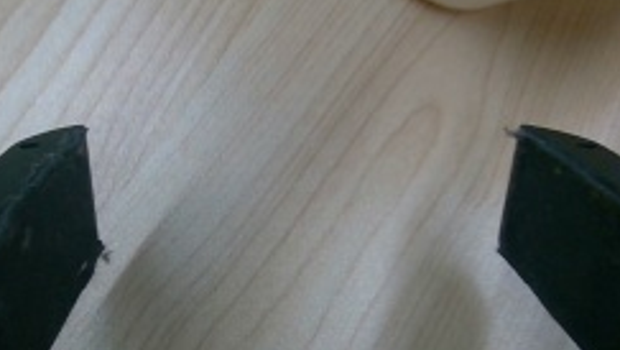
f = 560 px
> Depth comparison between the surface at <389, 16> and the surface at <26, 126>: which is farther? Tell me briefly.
The surface at <389, 16> is further.
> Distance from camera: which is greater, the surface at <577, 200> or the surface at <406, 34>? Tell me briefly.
The surface at <406, 34> is deeper.
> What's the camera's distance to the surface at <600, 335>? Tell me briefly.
It's roughly 3.2 inches from the lens.
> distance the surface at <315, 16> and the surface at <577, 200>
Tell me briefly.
Close to 3.1 inches.
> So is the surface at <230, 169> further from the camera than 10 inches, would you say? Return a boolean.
False
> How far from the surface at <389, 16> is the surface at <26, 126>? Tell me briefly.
Somewhere around 3.6 inches.
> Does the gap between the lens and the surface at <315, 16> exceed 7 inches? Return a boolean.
False
